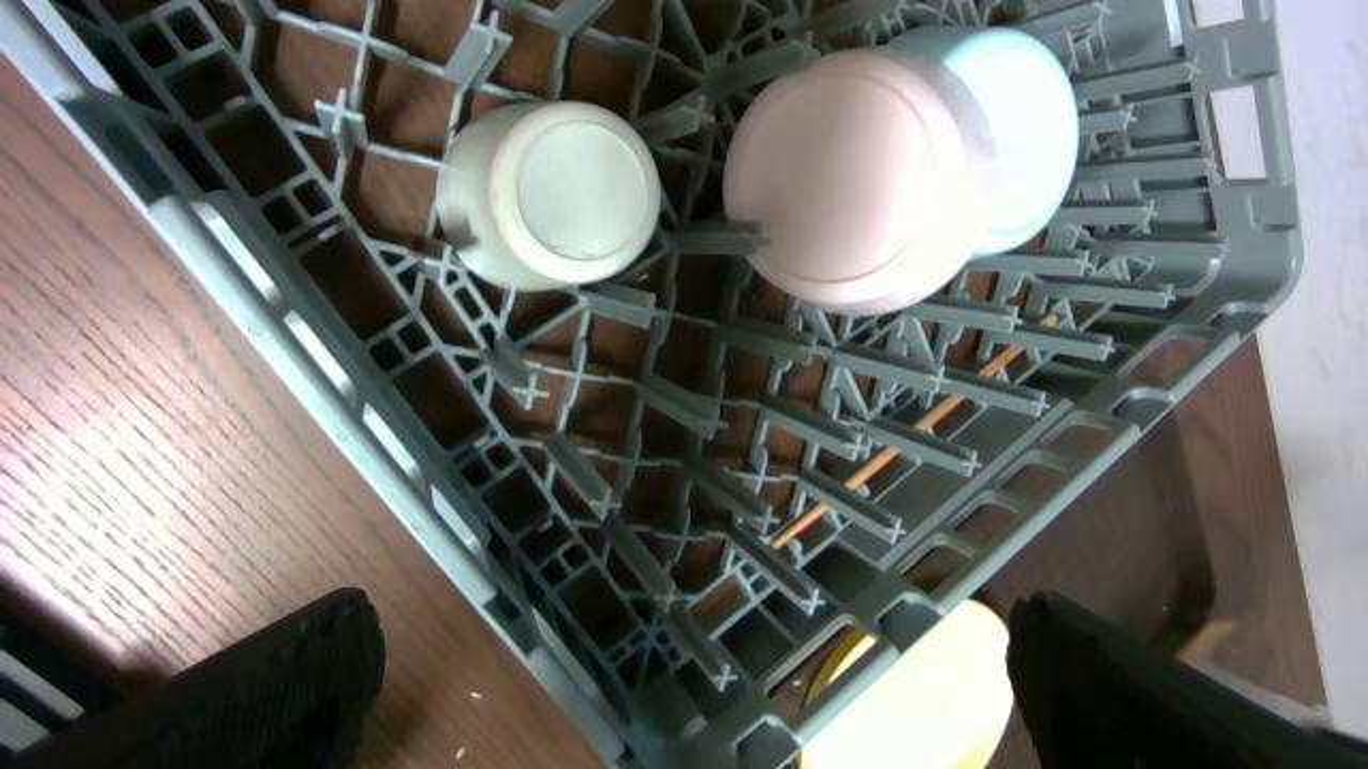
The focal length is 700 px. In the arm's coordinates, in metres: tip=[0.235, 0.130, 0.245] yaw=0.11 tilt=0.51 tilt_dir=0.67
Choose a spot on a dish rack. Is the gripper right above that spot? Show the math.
Dish rack: at (710, 473)
Where the gripper would land: (451, 363)
Error right in the picture: about 0.125 m
Error up in the picture: about -0.063 m
Picture right, in the arm's axes = (cos(yaw), sin(yaw)) = (cos(0.11), sin(0.11)) = (0.994, 0.110)
Picture up, in the arm's axes = (-sin(yaw), cos(yaw)) = (-0.110, 0.994)
Move = error right * picture right + error up * picture up = 0.125 * (0.994, 0.110) + (-0.063) * (-0.110, 0.994) = (0.131, -0.049) m
New position = tip + move = (0.235, 0.130) + (0.131, -0.049) = (0.366, 0.081) m
Length of the move = sqrt(0.131^2 + (-0.049)^2) = 0.140 m
Lined up (within 0.02 m)? 0.140 >= 0.02, so no
